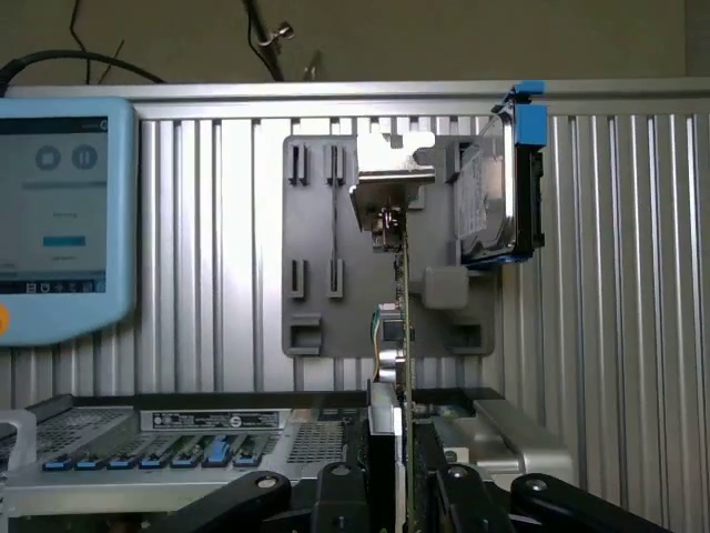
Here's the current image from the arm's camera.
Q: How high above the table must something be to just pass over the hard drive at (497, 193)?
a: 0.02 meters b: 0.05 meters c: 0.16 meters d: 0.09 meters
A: c: 0.16 meters
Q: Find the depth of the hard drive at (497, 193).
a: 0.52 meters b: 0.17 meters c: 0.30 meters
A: c: 0.30 meters
